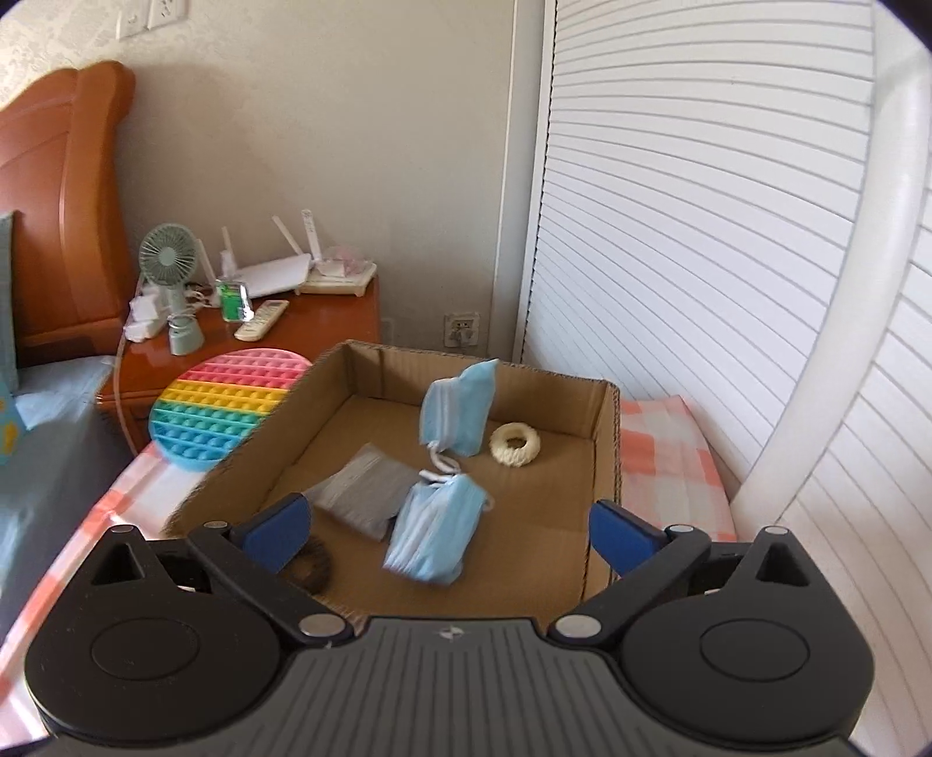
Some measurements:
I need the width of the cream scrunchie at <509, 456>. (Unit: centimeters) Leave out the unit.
4.3
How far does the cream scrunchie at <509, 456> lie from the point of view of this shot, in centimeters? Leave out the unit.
35.0
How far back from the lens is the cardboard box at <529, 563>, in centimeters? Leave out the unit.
27.6
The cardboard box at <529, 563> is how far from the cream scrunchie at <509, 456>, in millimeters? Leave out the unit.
99
